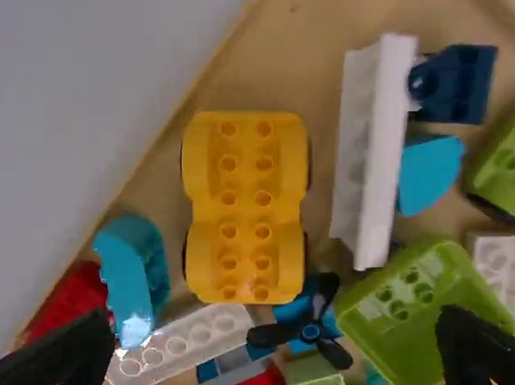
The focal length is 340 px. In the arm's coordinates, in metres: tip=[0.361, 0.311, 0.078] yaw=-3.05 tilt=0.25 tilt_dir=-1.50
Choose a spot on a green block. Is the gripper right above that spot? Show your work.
Green block: pixel (413, 307)
Spot straight below the gripper: (274, 245)
Gap right in the image ≈ 0.075 m
Gap up in the image ≈ -0.040 m
Image right, in the arm's axes = (cos(yaw), sin(yaw)) = (cos(-3.05), sin(-3.05)) = (-0.996, -0.091)
Image up, in the arm's axes = (-sin(yaw), cos(yaw)) = (0.091, -0.996)
Move = gap right × image right + gap up × image up = 0.075 × (-0.996, -0.091) + (-0.040) × (0.091, -0.996) = (-0.078, 0.033) m
Goal = tip + move = (0.361, 0.311) + (-0.078, 0.033) = (0.283, 0.344) m
Length of the move = √((-0.078)² + 0.033²) = 0.085 m
Lined up (within 0.02 m)? 0.085 ≥ 0.02, so no
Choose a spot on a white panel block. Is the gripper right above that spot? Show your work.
White panel block: pixel (370, 148)
Spot straight below the gripper: (274, 245)
Gap right in the image ≈ 0.040 m
Gap up in the image ≈ 0.046 m
Image right, in the arm's axes = (cos(yaw), sin(yaw)) = (cos(-3.05), sin(-3.05)) = (-0.996, -0.091)
Image up, in the arm's axes = (-sin(yaw), cos(yaw)) = (0.091, -0.996)
Move = gap right × image right + gap up × image up = 0.040 × (-0.996, -0.091) + 0.046 × (0.091, -0.996) = (-0.036, -0.049) m
Goal = tip + move = (0.361, 0.311) + (-0.036, -0.049) = (0.325, 0.262) m
Length of the move = √((-0.036)² + (-0.049)²) = 0.061 m
Lined up (within 0.02 m)? 0.061 ≥ 0.02, so no
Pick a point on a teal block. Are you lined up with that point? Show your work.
Teal block: pixel (133, 277)
Spot straight below the gripper: (274, 245)
Gap right in the image ≈ -0.070 m
Gap up in the image ≈ -0.015 m
Image right, in the arm's axes = (cos(yaw), sin(yaw)) = (cos(-3.05), sin(-3.05)) = (-0.996, -0.091)
Image up, in the arm's axes = (-sin(yaw), cos(yaw)) = (0.091, -0.996)
Move = gap right × image right + gap up × image up = -0.070 × (-0.996, -0.091) + (-0.015) × (0.091, -0.996) = (0.068, 0.021) m
Goal = tip + move = (0.361, 0.311) + (0.068, 0.021) = (0.429, 0.332) m
Length of the move = √(0.068² + 0.021²) = 0.071 m
Lined up (within 0.02 m)? 0.071 ≥ 0.02, so no
